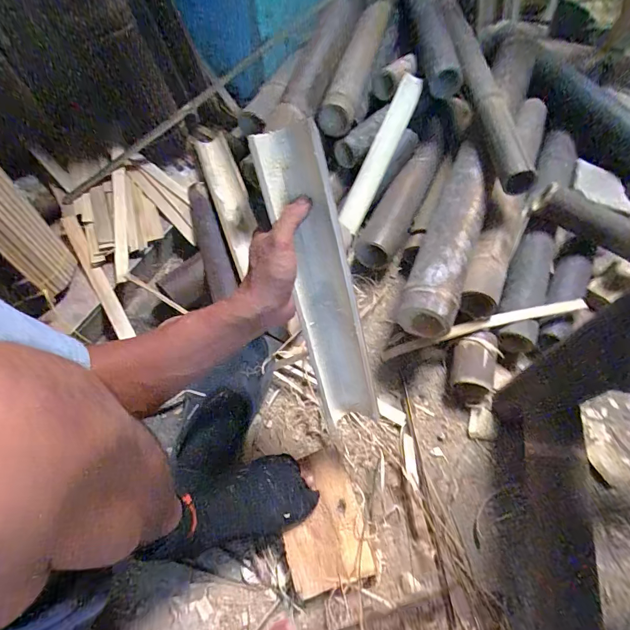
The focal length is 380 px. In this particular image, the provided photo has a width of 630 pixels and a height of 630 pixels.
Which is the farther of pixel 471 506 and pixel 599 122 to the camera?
pixel 599 122

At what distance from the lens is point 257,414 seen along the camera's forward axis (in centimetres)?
61.9

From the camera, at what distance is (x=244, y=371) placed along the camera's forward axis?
2.008 feet

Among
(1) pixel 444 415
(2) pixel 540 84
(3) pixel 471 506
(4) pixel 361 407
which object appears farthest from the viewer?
(2) pixel 540 84

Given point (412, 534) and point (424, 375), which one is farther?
point (424, 375)

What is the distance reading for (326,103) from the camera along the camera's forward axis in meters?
0.72

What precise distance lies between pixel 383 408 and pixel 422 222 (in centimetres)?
36.1

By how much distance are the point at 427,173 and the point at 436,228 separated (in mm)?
213

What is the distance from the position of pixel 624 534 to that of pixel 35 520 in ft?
2.32

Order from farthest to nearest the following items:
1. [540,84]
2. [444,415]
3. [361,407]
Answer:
[540,84] → [444,415] → [361,407]

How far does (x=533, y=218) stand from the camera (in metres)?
0.71

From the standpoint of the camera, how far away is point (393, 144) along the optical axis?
79.9 cm

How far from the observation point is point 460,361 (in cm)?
63.3

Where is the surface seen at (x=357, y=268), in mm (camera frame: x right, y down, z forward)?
(83, -91, 743)

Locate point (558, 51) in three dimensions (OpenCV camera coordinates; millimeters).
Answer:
(511, -553, 800)

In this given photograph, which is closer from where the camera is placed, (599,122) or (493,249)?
(493,249)

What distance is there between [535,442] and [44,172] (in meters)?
0.95

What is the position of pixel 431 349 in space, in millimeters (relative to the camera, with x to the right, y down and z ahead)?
(203, 61, 666)

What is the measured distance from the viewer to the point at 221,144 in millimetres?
806

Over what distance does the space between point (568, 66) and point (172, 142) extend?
2.775 feet

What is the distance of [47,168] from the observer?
28.54 inches

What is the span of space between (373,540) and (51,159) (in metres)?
0.87

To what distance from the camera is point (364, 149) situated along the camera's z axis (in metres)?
0.80
